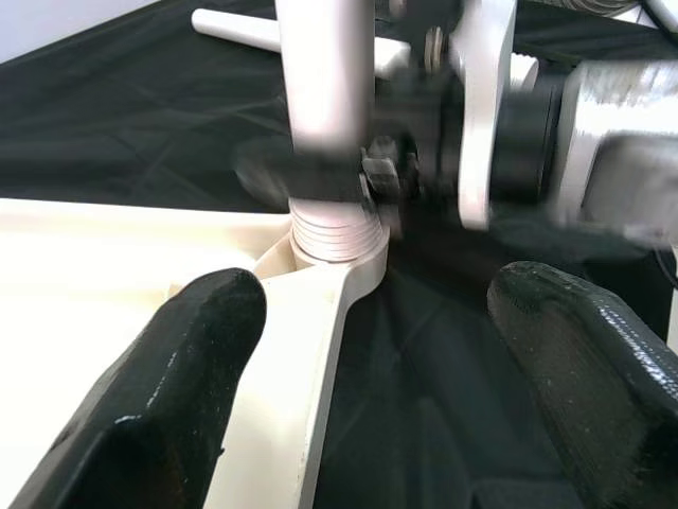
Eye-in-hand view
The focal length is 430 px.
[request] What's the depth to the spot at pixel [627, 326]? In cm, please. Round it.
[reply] 7 centimeters
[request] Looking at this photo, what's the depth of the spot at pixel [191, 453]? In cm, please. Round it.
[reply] 6 centimeters
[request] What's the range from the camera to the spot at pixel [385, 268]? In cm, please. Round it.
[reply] 24 centimeters
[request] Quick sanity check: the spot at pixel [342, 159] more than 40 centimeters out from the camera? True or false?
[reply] false
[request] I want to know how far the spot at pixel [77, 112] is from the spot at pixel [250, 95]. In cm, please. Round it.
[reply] 14 centimeters
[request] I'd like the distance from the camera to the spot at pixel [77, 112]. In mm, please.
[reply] 358 millimeters
